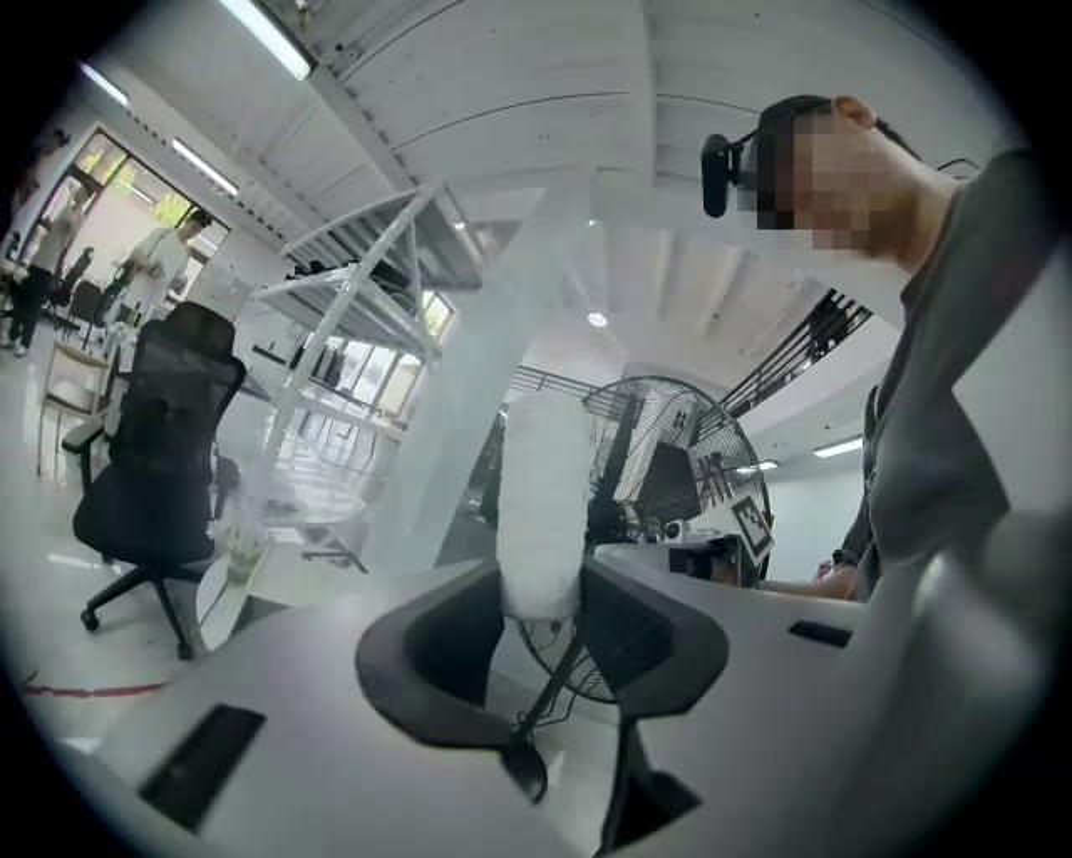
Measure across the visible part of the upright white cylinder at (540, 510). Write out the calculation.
Real size ≈ 3.6 cm
Edge pixels: (498, 506), (586, 515)
Apparent size = √((586 - 498)² + (515 - 506)²) = 88 px
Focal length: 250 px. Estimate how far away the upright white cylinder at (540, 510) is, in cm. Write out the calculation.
Distance from the camera = focal length · real size / apparent size = 250 · 3.6 / 88 = 10.2 cm
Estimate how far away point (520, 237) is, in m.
1.058
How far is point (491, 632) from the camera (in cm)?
8.7
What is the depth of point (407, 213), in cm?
61.4
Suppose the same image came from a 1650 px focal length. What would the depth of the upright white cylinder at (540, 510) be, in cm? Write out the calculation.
Distance from the camera = focal length · real size / apparent size = 1650 · 3.6 / 88 = 67.5 cm
